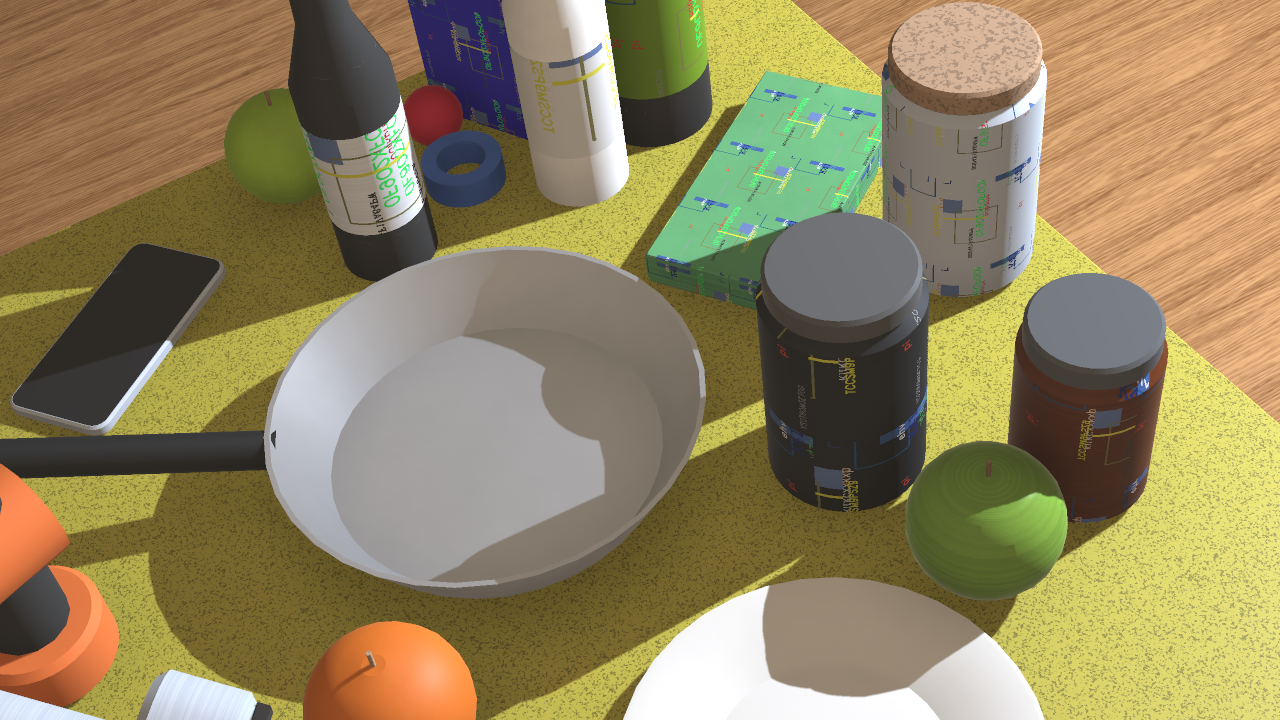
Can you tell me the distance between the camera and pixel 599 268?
3.352 feet

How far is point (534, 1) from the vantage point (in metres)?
1.013

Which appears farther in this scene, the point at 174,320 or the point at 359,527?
the point at 174,320

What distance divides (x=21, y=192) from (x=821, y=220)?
1503 mm

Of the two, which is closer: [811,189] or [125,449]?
[125,449]

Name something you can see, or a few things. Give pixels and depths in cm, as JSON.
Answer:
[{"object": "pan", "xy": [457, 423], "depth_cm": 100.6}, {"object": "jar", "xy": [1090, 389], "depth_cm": 84.1}]

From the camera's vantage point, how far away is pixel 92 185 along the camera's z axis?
2.122 m

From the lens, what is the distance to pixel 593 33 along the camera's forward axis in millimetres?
1034

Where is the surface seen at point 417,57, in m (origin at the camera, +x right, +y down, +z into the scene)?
(-0.277, -0.377, 2.221)

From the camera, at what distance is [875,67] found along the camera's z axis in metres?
2.115

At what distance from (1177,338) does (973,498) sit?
0.218 m

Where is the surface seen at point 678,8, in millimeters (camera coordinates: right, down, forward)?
(23, -213, 1081)

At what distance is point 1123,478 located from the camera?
89.2cm

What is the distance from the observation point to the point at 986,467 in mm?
852

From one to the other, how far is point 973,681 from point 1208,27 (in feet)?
4.774

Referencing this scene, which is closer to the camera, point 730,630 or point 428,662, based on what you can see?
point 428,662

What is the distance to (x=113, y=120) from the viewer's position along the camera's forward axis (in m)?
2.201

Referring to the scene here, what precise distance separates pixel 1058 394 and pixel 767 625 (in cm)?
18.2
